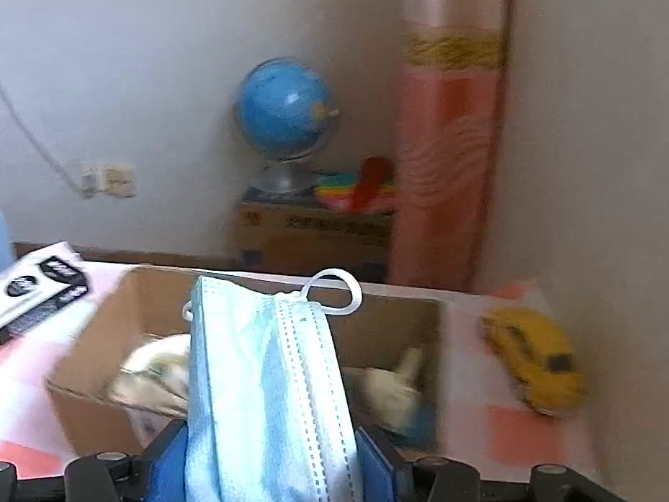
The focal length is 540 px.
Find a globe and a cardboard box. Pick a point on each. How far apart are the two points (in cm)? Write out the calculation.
Globe: at (286, 117), depth ≈ 101.8 cm
Cardboard box: at (286, 238), depth ≈ 111.8 cm
Gap across the image ≈ 23.0 cm
Depth gap = 111.8 - 101.8 = 10.0 cm
Straight-line distance = √(gap across the image² + depth gap²) = √(23.0² + 10.0²) = 25.1 cm
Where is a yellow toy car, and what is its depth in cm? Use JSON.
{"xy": [527, 338], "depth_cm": 37.5}
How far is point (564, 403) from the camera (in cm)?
34.8
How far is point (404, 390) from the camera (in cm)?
33.0
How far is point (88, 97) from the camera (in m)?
1.272
